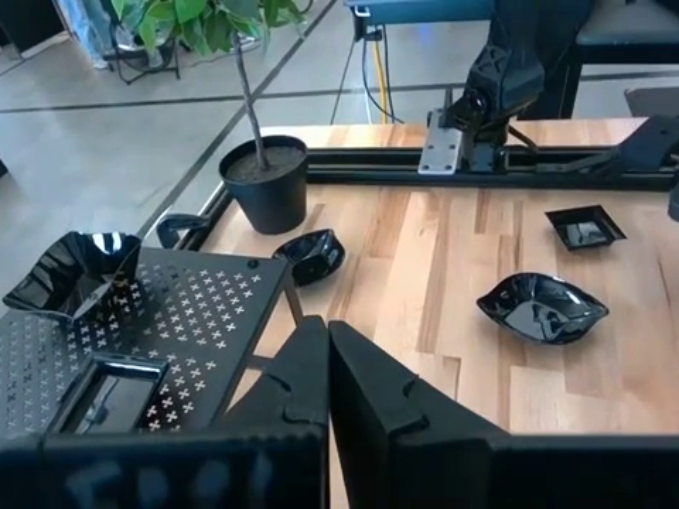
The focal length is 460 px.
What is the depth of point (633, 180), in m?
0.545
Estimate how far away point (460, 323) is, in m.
0.467
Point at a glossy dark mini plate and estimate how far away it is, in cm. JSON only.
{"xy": [538, 306], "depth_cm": 43.9}
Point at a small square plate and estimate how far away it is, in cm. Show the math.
Pixel: (586, 226)
Endpoints: (556, 231), (615, 223)
Size in the image = sqrt((615 - 556)**2 + (231 - 223)**2) = 60 px
Physical size ~ 6.3 cm
Depth = focal length * physical size / size in the image = 460 * 6.3 / 60 = 48.3 cm
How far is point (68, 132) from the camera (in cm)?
332.8
